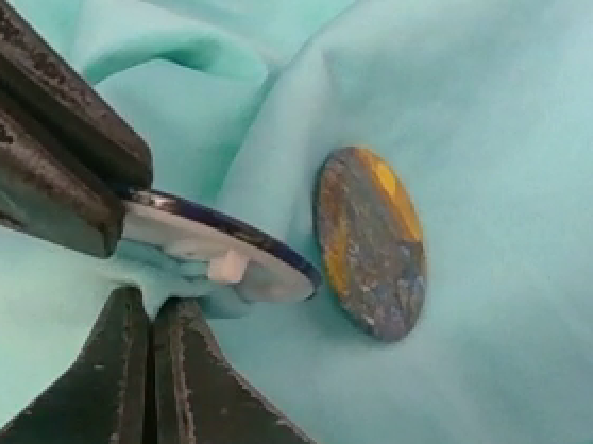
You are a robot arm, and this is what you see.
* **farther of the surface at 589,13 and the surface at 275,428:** the surface at 589,13
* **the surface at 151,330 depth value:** 12 cm
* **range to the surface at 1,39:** 10 cm
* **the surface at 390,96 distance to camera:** 26 cm
